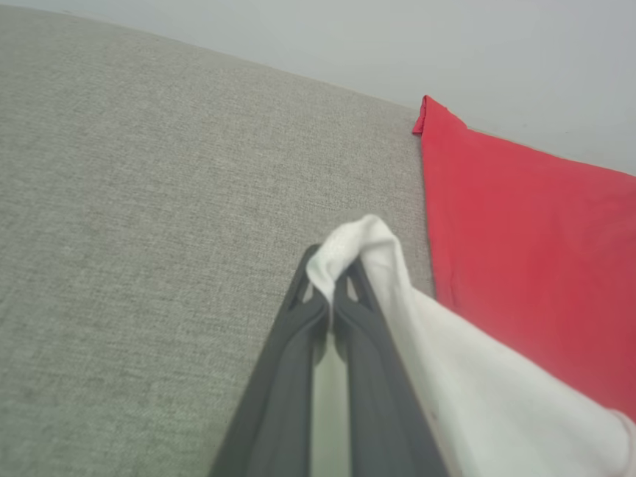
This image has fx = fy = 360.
Point (514,310) is it farther from camera than the pale wall located at (463,41)?
No.
Can you measure the pale wall located at (463,41) to point (514,310), in inches? Use a full sentence.
The direct distance between the pale wall located at (463,41) and point (514,310) works out to 16.7 inches.
Which is farther out, point (566,47) or point (3,145)? Use a full sentence.
Comparing point (566,47) with point (3,145), the object at greater depth is point (566,47).
distance from camera to point (430,255), in inches? Use a full sentence.
The camera sees point (430,255) at a depth of 7.7 inches.
Point (261,221) is how far from the camera, in inches? Use a full sentence.
The estimated depth of point (261,221) from the camera is 7.2 inches.
